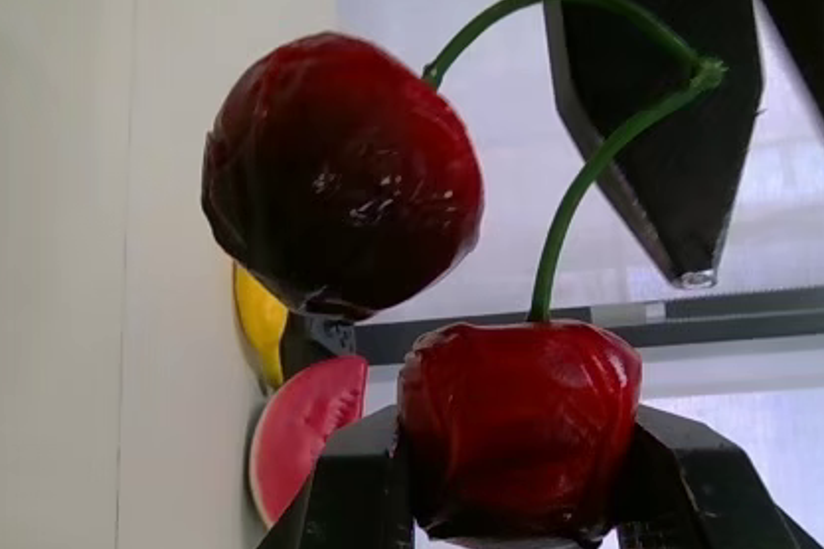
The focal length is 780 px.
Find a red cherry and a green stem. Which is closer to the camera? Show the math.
Red cherry: pixel (342, 174), depth ≈ 7.8 cm
Green stem: pixel (662, 36), depth ≈ 9.8 cm
Depths: 7.8 < 9.8
Closer: red cherry
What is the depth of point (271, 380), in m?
0.48
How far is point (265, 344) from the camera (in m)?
0.47
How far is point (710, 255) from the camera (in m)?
0.10
